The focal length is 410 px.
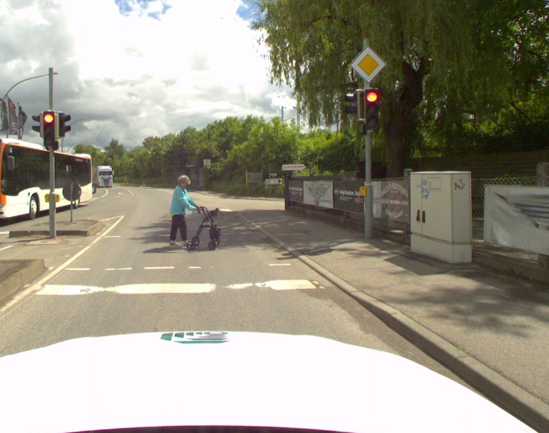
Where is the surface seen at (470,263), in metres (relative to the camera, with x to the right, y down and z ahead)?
(2.73, 0.63, 6.84)

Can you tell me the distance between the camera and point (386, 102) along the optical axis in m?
18.7

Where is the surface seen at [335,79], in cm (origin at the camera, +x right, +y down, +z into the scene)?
(226, -537, 1676)

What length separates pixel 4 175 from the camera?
510 inches

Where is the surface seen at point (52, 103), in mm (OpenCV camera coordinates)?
(-5540, -2780, 9298)

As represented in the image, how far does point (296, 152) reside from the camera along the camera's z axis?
1462 inches

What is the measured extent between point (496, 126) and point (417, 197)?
1444 cm

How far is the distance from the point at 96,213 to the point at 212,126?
114ft

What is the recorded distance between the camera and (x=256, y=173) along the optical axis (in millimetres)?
36231

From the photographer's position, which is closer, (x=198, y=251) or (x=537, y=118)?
(x=198, y=251)

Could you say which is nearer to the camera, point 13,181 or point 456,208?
point 456,208

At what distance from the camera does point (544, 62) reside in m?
19.4

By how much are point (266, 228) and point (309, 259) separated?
409cm

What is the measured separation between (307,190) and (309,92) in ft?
14.8

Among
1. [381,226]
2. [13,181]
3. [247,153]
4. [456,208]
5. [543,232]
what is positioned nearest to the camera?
[543,232]

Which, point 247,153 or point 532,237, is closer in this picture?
point 532,237

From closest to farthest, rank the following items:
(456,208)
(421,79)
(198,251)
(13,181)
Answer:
1. (456,208)
2. (198,251)
3. (13,181)
4. (421,79)

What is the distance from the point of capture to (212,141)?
150 feet

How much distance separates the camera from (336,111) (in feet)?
65.3

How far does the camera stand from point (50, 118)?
9.11 metres

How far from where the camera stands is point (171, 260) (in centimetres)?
757

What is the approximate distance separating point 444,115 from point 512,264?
13.8 meters

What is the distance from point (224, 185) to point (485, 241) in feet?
116
